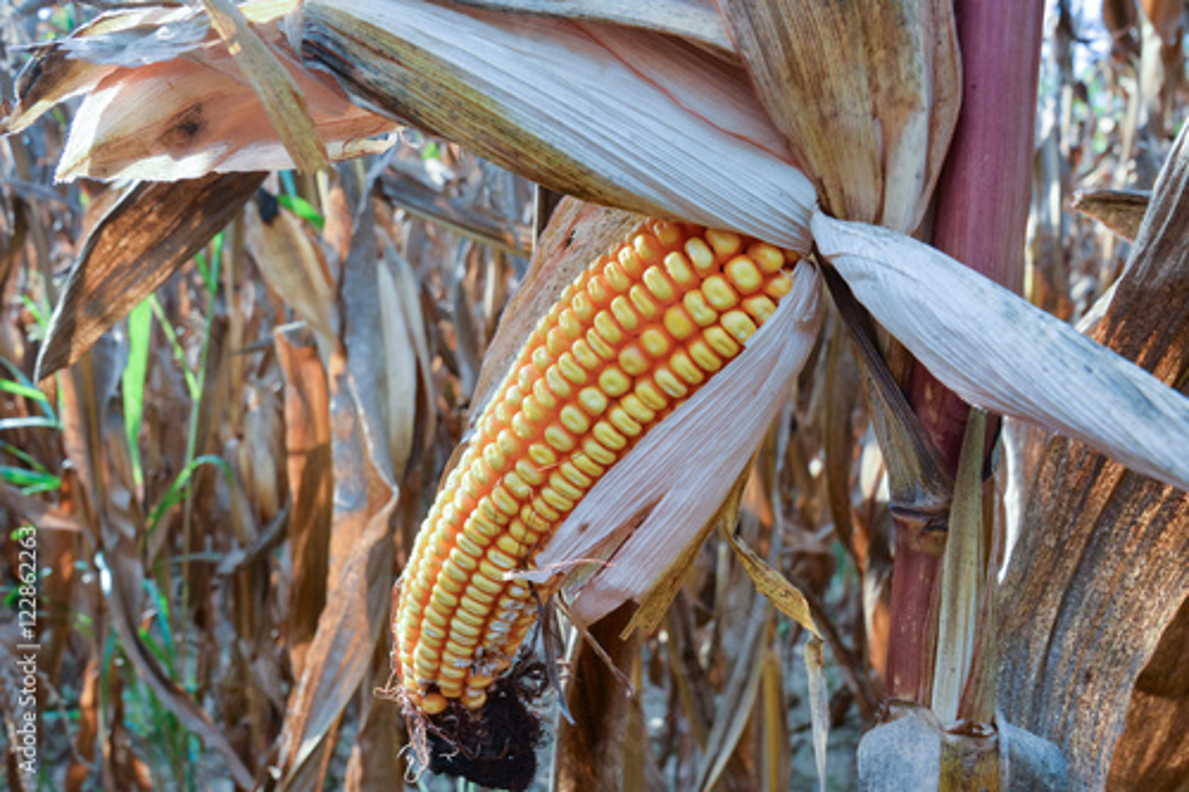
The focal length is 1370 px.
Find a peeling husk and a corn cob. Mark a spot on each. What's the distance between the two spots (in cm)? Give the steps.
Peeling husk: at (681, 467), depth ≈ 40.2 cm
Corn cob: at (569, 436), depth ≈ 40.1 cm
Offset across the image ≈ 3.4 cm
Depth offset = 40.2 - 40.1 = 0.1 cm
Straight-line distance = sqrt(offset across the image^2 + depth offset^2) = sqrt(3.4^2 + 0.1^2) = 3.4 cm
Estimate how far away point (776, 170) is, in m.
0.377
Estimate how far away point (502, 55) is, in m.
0.380
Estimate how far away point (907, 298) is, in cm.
34.8
